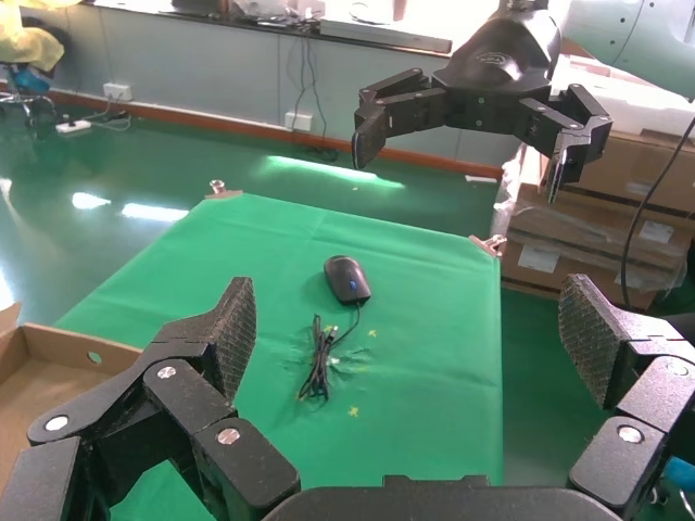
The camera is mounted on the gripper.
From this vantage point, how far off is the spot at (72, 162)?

Maybe 3.262 meters.

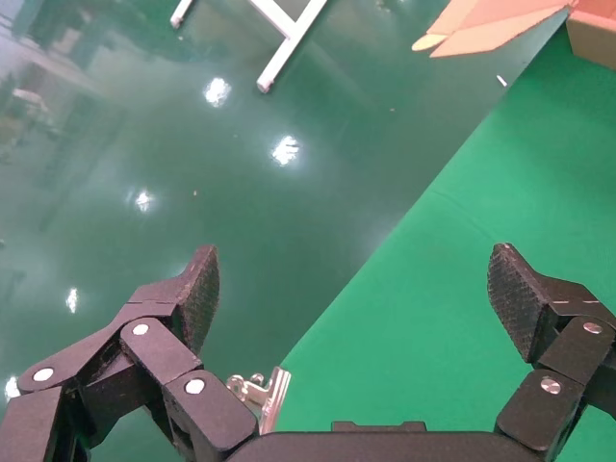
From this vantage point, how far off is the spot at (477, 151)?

Maybe 0.344 meters.

